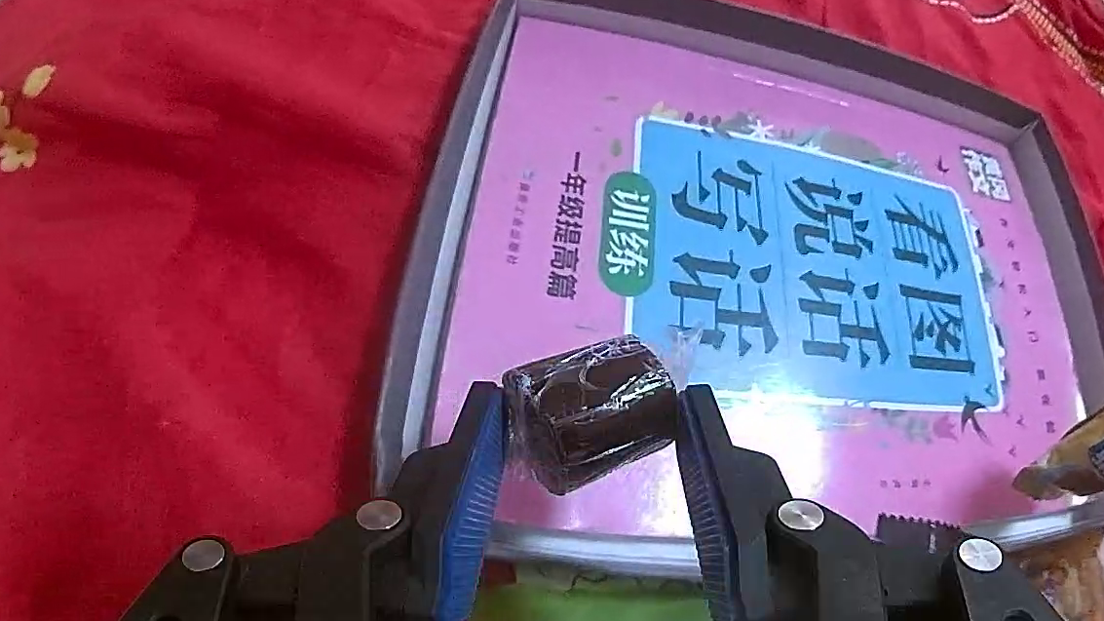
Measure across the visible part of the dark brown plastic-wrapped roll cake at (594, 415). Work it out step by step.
Real span ≈ 2.5 cm
Opposite edges: (570, 351), (615, 470)
Span in pixels = √((615 - 570)² + (470 - 351)²) = 127 px
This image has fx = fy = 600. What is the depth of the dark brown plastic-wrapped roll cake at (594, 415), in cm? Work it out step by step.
Depth = focal length × real span / span in pixels = 600 × 2.5 / 127 = 11.8 cm
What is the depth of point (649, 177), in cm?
22.8
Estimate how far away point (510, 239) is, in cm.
20.3
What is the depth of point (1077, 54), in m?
0.372
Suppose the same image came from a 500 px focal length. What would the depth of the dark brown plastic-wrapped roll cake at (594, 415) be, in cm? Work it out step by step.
Depth = focal length × real span / span in pixels = 500 × 2.5 / 127 = 9.8 cm
